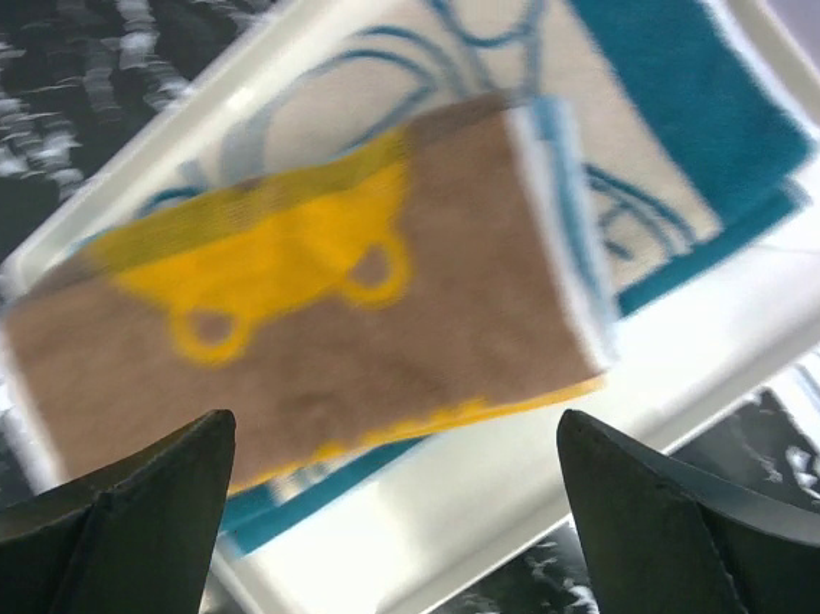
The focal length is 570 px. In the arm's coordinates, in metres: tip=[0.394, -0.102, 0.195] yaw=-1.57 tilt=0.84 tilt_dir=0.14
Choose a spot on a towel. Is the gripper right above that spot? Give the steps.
Towel: at (401, 288)
Spot straight below the gripper: (432, 386)
Error right in the image ≈ -0.013 m
Error up in the image ≈ 0.043 m
Image right, in the arm's axes = (cos(yaw), sin(yaw)) = (cos(-1.57), sin(-1.57)) = (0.001, -1.000)
Image up, in the arm's axes = (-sin(yaw), cos(yaw)) = (1.000, 0.001)
Move = error right × image right + error up × image up = -0.013 × (0.001, -1.000) + 0.043 × (1.000, 0.001) = (0.043, 0.013) m
New position = tip + move = (0.394, -0.102) + (0.043, 0.013) = (0.437, -0.089) m
Length of the move = √(0.043² + 0.013²) = 0.045 m
Lined up (within 0.02 m)? 0.045 ≥ 0.02, so no
